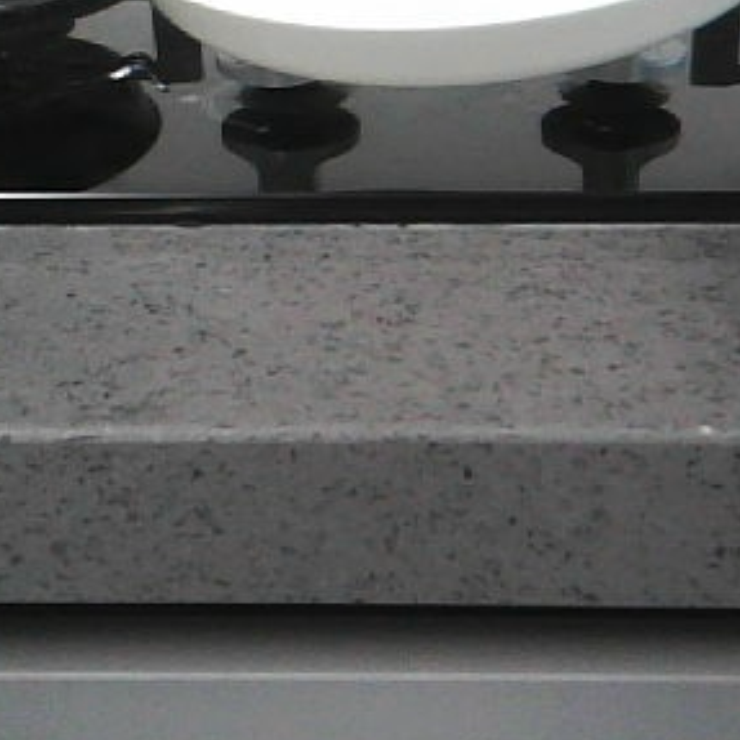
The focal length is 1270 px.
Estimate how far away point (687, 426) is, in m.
0.233
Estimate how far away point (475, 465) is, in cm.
23.4
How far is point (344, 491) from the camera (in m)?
0.237
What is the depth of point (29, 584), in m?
0.247
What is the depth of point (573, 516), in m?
0.238
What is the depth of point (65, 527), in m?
0.241
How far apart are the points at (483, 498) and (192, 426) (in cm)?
5.6
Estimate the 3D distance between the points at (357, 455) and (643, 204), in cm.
11.0
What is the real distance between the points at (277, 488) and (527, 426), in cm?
4.8
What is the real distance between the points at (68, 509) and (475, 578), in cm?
7.9
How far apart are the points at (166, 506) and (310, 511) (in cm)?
2.7
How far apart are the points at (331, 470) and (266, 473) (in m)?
0.012
